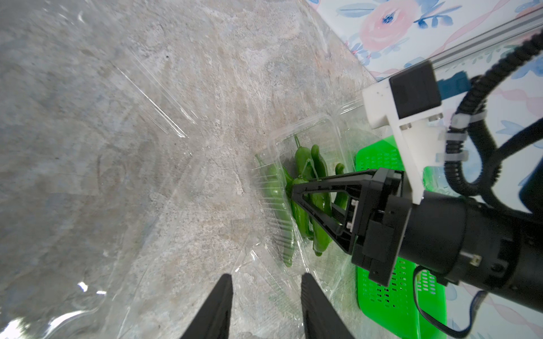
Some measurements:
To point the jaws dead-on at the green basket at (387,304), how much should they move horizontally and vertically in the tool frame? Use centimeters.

The gripper should go 18.8 cm right and 21.8 cm down.

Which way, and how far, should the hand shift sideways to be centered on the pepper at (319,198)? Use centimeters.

Close to 5.7 cm right.

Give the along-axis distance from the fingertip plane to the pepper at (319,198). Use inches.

It's 4.4 in.

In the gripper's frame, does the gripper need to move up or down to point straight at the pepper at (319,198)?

In the gripper's own frame, the vertical direction toward the pepper at (319,198) is down.

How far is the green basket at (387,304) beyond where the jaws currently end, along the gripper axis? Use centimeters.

About 11.5 cm, forward only.

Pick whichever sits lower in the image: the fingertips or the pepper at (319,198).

The fingertips are lower in the image.

